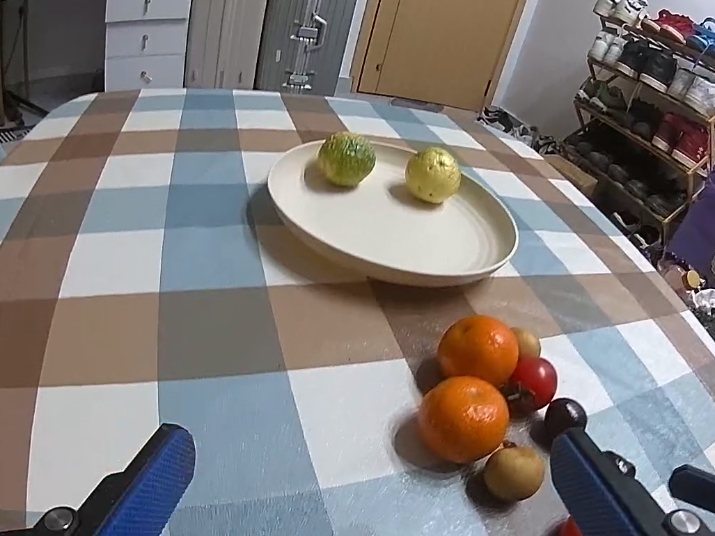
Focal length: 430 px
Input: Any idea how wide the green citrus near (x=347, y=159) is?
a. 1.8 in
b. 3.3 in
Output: a
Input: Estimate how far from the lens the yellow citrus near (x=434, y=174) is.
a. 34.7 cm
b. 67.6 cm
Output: a
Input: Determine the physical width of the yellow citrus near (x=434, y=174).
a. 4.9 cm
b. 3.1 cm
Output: a
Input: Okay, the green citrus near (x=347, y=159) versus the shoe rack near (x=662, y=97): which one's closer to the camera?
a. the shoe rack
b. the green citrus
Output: b
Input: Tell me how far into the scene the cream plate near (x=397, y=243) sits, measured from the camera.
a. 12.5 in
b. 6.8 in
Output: a
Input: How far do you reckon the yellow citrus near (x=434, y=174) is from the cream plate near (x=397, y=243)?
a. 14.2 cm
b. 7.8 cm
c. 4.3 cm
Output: b
